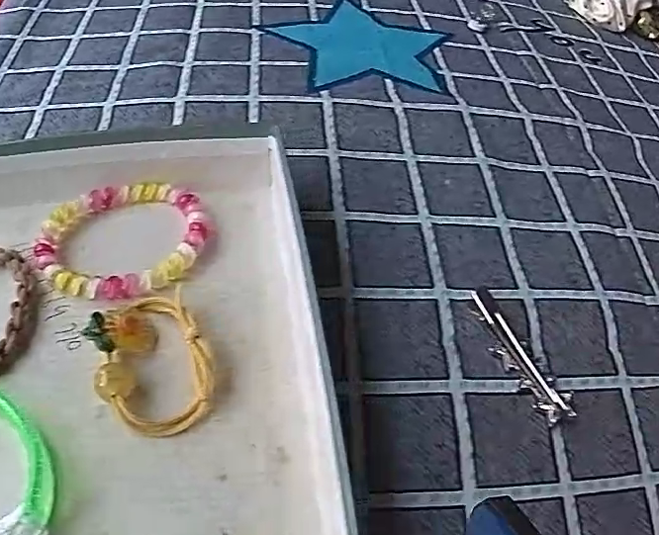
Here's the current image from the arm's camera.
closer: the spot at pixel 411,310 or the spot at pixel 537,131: The spot at pixel 411,310.
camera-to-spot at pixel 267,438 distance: 20 centimeters.
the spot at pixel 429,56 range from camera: 38 centimeters.
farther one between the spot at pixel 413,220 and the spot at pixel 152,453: The spot at pixel 413,220.
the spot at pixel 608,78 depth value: 40 centimeters.
